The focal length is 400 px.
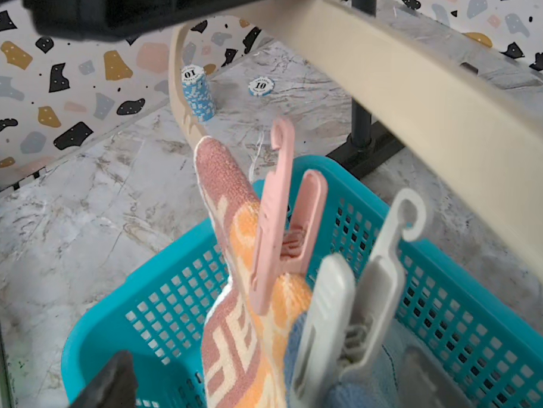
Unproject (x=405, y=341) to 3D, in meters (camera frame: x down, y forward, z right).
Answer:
(0.099, 0.337, 0.107)

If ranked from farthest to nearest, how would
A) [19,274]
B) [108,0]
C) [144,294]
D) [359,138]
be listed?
[19,274]
[359,138]
[144,294]
[108,0]

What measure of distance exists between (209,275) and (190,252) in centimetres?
3.6

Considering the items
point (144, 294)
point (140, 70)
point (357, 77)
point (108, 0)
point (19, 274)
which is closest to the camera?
point (108, 0)

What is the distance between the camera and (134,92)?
2.138 feet

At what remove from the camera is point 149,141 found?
0.57 m

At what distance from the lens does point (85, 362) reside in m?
0.31

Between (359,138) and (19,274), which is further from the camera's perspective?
(19,274)

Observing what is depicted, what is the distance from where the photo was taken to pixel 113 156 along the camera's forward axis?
56.4 cm

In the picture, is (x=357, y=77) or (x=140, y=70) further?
(x=140, y=70)

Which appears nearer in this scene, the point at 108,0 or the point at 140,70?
the point at 108,0

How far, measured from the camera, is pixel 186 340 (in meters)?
0.39

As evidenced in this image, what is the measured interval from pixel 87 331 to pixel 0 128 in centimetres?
40.6

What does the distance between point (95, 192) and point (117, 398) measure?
49.0 centimetres

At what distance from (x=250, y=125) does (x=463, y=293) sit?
0.35 m

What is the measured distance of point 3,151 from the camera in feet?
1.94

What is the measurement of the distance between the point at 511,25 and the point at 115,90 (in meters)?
0.61

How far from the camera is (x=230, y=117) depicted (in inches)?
22.52

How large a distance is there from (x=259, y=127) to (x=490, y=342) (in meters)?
0.36

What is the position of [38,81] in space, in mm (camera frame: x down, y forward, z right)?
(-166, 558, -337)

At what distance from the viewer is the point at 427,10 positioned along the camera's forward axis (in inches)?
25.83

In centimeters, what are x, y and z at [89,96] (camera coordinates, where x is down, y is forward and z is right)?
(-16.0, 61.2, -28.8)

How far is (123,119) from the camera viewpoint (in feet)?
2.19
